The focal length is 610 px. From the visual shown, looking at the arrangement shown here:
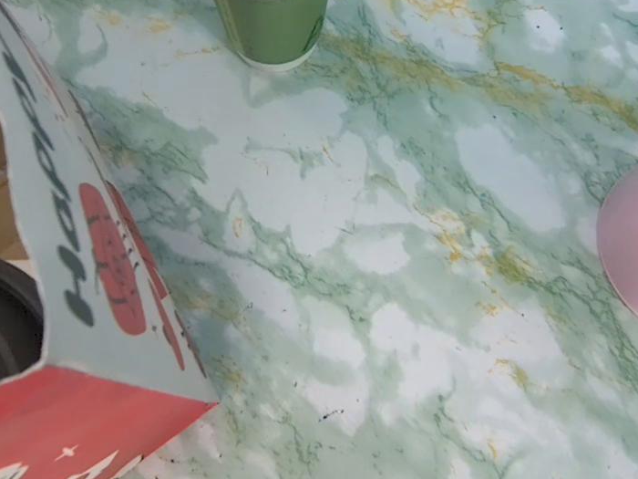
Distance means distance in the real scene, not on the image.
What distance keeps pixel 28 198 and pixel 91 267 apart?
3.0 cm

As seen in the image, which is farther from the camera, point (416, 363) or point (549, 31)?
point (549, 31)

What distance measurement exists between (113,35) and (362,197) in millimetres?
199

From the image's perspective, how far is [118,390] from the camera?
0.154 metres

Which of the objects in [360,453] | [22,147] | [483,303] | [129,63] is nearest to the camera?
[22,147]

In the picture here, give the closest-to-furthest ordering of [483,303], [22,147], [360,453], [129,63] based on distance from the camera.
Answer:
[22,147]
[360,453]
[483,303]
[129,63]

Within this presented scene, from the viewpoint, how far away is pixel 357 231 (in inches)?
14.95

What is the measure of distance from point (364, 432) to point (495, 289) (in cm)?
11.1

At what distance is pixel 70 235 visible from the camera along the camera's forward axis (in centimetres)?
12.7

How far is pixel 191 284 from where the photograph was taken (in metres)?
0.366

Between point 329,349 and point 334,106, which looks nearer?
point 329,349

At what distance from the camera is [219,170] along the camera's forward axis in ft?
1.263

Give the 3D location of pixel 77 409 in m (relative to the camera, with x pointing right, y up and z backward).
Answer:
(-0.055, -0.035, -0.141)

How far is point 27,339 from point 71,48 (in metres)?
0.259

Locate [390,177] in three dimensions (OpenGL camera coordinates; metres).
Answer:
(0.046, 0.038, -0.390)

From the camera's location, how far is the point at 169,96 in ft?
1.298

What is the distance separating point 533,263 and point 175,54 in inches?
10.39

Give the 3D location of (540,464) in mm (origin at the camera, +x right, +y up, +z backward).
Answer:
(123, -115, -352)

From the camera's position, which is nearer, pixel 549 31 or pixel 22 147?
pixel 22 147

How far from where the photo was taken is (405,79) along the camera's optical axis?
0.408 metres

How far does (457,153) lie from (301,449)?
0.195 metres

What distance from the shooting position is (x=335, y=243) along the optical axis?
37.7cm

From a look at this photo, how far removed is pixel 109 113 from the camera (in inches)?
15.37
